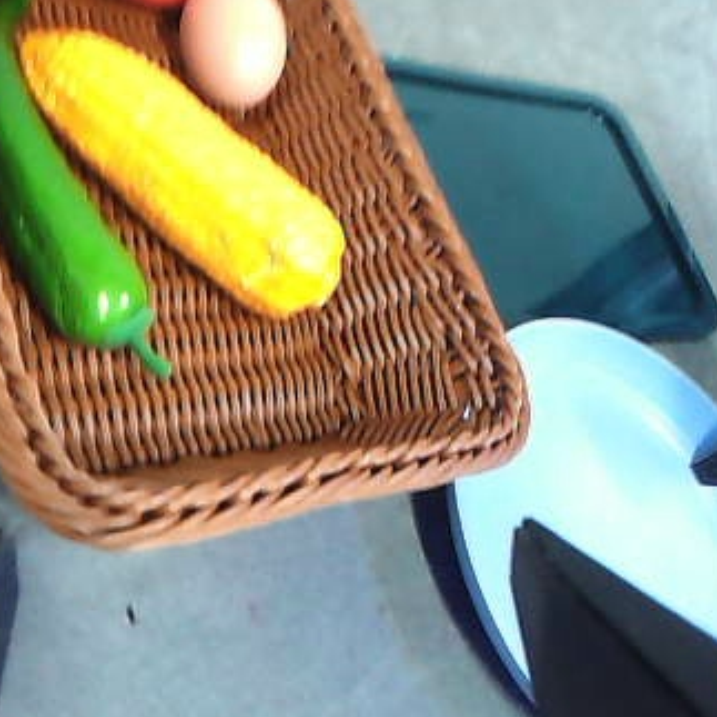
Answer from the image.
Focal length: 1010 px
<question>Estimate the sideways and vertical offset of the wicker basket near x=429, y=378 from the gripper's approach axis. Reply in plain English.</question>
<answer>Go 5.9 cm to the right and 8.4 cm down.</answer>
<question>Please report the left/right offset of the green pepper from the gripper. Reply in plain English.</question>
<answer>Roughly 7.1 cm to the left.</answer>
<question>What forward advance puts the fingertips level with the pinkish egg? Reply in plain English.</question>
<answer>30.4 cm ahead.</answer>
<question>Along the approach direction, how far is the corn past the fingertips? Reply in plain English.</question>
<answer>Close to 23.7 cm.</answer>
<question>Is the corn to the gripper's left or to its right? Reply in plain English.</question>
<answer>Left, as far as I can tell.</answer>
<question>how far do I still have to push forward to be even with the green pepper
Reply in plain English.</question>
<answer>20.7 cm along the approach axis.</answer>
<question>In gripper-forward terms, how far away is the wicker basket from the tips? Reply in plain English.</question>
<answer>Roughly 23.6 cm ahead of the tips.</answer>
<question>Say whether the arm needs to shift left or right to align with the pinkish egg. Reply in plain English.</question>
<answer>Looks like left.</answer>
